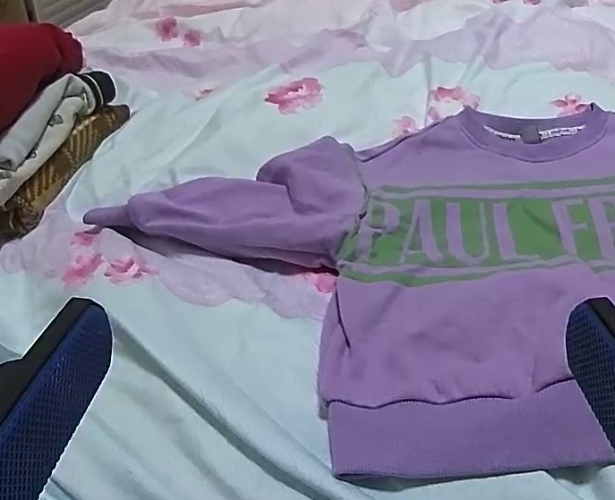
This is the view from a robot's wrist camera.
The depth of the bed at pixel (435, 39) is 0.682 metres.
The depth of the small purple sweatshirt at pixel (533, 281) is 0.374 metres.
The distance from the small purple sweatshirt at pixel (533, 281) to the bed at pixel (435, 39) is 0.434 metres.
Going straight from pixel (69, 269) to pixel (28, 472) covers 0.388 metres.
